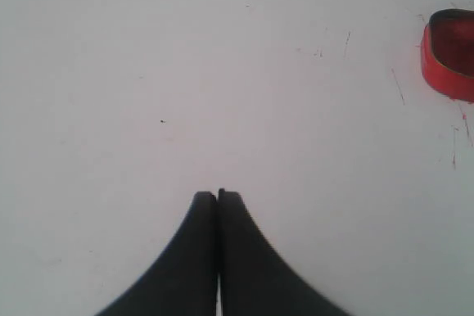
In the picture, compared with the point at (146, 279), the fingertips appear higher.
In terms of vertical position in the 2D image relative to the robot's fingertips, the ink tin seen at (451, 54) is further up.
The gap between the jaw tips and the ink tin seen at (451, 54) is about 28.4 cm.
